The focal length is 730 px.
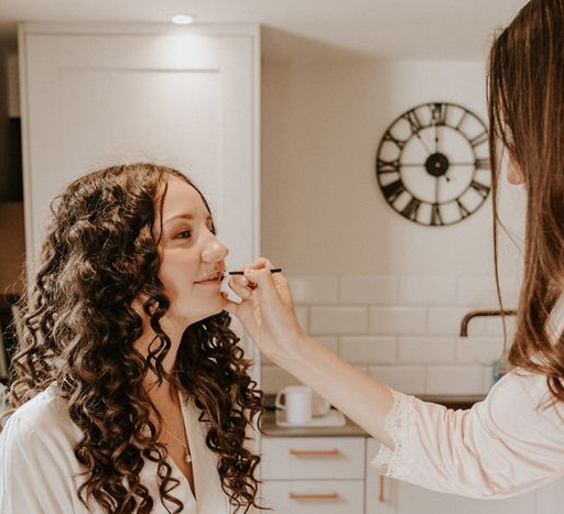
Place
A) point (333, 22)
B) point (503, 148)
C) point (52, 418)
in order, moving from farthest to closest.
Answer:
point (333, 22) → point (52, 418) → point (503, 148)

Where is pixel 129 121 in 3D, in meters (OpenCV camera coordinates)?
(-0.56, -0.49, 2.67)

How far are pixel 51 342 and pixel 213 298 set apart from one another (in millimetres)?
343

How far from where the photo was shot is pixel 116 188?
134cm

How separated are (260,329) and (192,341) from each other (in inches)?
8.6

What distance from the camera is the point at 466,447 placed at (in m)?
1.25

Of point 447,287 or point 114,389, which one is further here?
point 447,287

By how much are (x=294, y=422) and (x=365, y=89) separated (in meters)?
1.47

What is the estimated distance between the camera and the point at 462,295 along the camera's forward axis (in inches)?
128

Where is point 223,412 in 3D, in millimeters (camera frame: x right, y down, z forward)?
(-124, 327, 1519)

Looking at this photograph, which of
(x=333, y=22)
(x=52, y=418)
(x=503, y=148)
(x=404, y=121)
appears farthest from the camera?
(x=404, y=121)

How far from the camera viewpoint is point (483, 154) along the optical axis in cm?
321

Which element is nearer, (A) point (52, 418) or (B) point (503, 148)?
(B) point (503, 148)

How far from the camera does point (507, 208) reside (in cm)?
329

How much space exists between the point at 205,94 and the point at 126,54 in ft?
1.02

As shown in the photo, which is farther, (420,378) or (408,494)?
(420,378)

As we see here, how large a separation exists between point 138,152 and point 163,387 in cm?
139

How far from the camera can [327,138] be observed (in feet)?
10.6

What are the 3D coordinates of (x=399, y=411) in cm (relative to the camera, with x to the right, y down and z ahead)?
(21, 28, 130)

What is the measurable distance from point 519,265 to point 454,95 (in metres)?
0.84

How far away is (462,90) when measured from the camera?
3.20 m

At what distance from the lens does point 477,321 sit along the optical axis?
10.7 feet

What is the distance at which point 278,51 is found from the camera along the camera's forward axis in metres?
2.98
